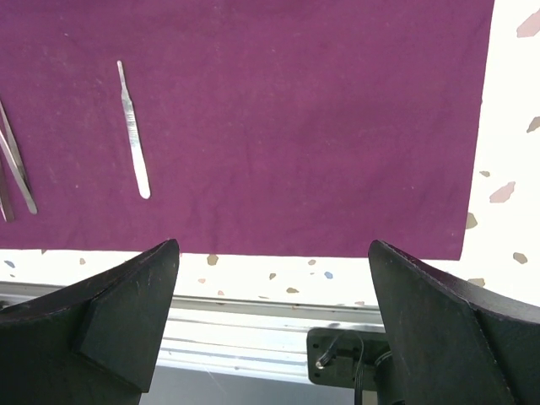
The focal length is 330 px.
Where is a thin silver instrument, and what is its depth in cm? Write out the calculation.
Position in the image: (139, 166)
Endpoints: (120, 61), (145, 198)
Apparent size = √((145 - 120)² + (198 - 61)²) = 139 px
Physical size ≈ 12.5 cm
Distance from the camera = focal length · physical size / apparent size = 330 · 12.5 / 139 = 29.7 cm
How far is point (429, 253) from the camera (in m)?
0.288
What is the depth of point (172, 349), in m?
0.399
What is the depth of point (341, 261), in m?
0.311
